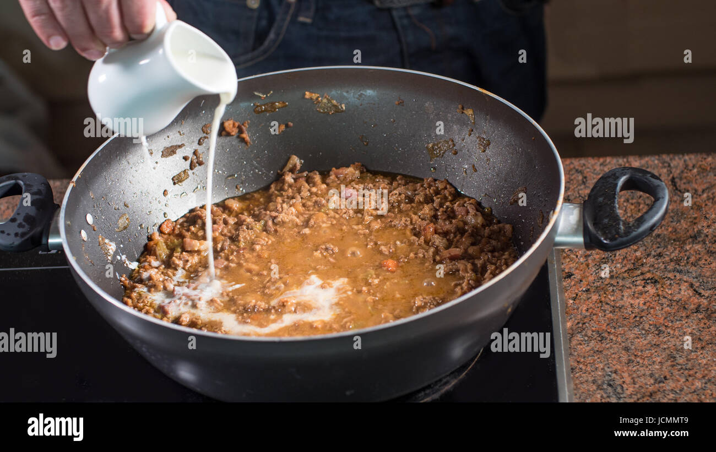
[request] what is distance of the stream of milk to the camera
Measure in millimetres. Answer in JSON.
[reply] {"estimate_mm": 678}
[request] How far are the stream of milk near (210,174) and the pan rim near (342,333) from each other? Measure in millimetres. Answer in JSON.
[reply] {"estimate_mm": 224}
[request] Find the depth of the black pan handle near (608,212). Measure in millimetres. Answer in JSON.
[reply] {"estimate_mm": 574}
